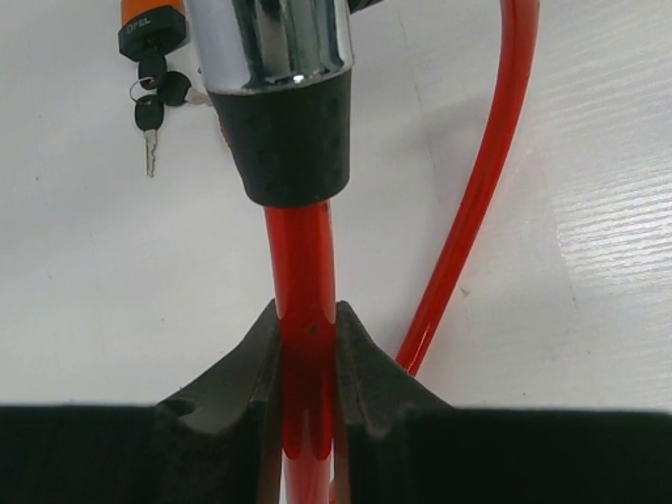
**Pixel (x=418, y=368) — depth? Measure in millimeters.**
The depth is 251 mm.

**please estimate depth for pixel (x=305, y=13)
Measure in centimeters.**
Close to 7.1 cm.

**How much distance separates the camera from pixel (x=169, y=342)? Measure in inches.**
12.5 in or so.

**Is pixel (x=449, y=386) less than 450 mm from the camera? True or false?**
true

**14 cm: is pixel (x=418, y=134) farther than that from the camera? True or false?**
true

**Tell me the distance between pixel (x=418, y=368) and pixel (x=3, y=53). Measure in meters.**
I get 0.420 m.

